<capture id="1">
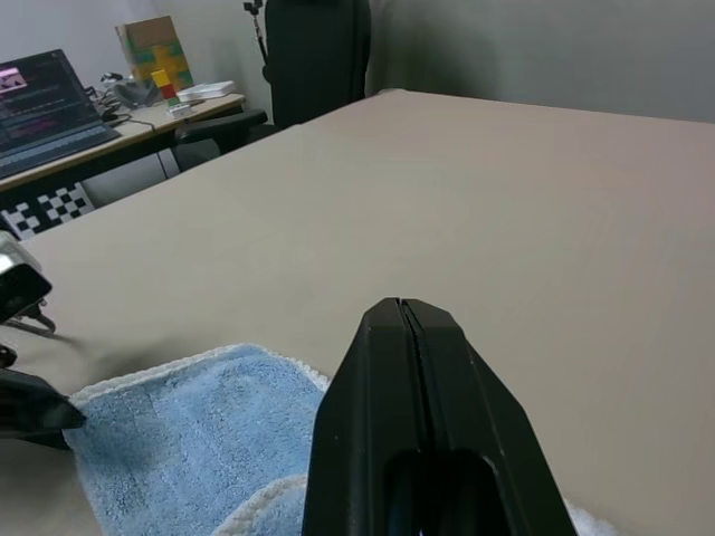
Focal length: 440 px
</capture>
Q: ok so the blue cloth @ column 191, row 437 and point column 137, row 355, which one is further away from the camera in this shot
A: point column 137, row 355
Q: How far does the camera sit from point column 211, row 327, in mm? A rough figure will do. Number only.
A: 296
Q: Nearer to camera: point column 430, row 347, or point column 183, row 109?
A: point column 430, row 347
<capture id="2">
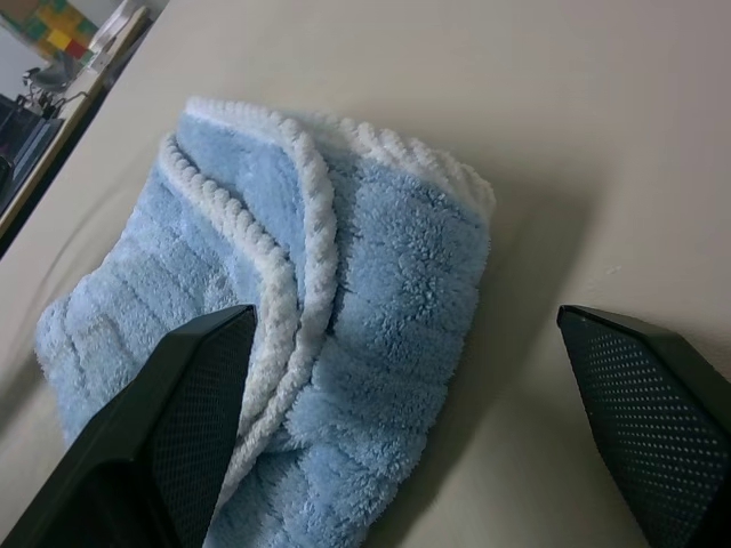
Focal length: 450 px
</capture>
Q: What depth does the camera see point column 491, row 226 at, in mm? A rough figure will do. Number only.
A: 121
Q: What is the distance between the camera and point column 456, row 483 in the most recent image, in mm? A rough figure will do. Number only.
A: 96
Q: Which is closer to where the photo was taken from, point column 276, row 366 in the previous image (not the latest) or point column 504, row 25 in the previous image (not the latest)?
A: point column 276, row 366 in the previous image (not the latest)
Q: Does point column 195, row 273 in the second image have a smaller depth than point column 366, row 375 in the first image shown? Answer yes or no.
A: No
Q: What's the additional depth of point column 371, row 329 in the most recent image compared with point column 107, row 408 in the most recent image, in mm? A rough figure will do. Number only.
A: 34
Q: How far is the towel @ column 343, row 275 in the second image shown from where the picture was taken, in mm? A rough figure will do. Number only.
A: 101
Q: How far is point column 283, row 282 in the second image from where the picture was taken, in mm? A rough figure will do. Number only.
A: 110
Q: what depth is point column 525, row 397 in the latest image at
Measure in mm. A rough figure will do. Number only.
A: 97
